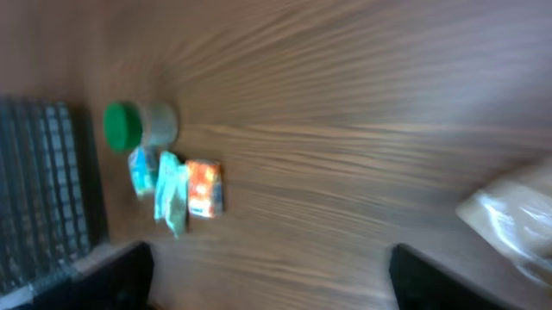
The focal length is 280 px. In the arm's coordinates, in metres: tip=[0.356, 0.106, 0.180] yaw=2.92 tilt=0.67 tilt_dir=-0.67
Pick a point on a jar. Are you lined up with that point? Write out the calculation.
Jar: at (139, 125)
Where the gripper would land if it went straight down: (398, 167)
Gap right in the image ≈ -0.312 m
Gap up in the image ≈ 0.029 m
Image right, in the arm's axes = (cos(yaw), sin(yaw)) = (cos(2.92), sin(2.92)) = (-0.976, 0.220)
Image up, in the arm's axes = (-sin(yaw), cos(yaw)) = (-0.220, -0.976)
Move = gap right · image right + gap up · image up = -0.312 · (-0.976, 0.220) + 0.029 · (-0.220, -0.976) = (0.298, -0.097) m
New position = tip + move = (0.356, 0.106) + (0.298, -0.097) = (0.654, 0.009) m
Distance to move = √(0.298² + (-0.097)²) = 0.313 m
Lined up (within 0.02 m)? 0.313 ≥ 0.02, so no
